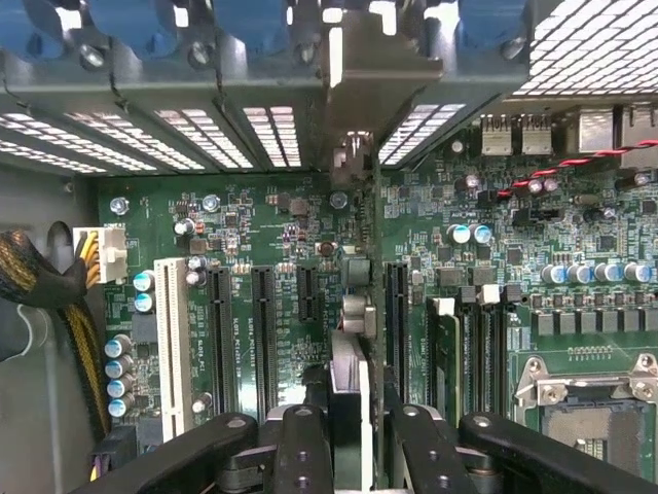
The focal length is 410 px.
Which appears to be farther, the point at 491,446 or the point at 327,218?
the point at 327,218

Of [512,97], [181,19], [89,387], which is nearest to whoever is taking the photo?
[181,19]

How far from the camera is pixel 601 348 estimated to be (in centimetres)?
19.4

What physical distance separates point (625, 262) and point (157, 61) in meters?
0.22

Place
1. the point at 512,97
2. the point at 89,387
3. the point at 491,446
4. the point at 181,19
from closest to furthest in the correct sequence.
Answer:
1. the point at 181,19
2. the point at 491,446
3. the point at 512,97
4. the point at 89,387

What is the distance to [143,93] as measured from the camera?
0.08 meters

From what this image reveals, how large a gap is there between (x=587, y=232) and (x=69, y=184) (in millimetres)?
238

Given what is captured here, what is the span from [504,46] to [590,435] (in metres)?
0.20

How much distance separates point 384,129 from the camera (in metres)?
0.11

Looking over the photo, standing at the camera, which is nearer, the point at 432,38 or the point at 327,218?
the point at 432,38

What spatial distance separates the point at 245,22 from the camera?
68 millimetres

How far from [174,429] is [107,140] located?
0.416 feet

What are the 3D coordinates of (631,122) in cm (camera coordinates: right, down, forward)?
(12.2, -5.2, 16.1)

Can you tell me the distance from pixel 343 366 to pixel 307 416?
0.02m

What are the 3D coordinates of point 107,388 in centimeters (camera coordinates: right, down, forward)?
(-9.9, 6.1, 17.9)

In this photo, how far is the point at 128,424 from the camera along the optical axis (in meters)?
0.19

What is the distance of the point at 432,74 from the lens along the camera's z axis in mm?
79

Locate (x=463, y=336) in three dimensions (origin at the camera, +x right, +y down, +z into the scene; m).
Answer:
(0.063, 0.039, 0.188)

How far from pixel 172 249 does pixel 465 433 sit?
14.4cm

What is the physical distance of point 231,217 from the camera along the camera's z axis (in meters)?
0.19

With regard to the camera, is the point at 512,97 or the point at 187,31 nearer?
the point at 187,31

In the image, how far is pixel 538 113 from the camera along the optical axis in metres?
0.17

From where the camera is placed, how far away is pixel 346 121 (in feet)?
0.35
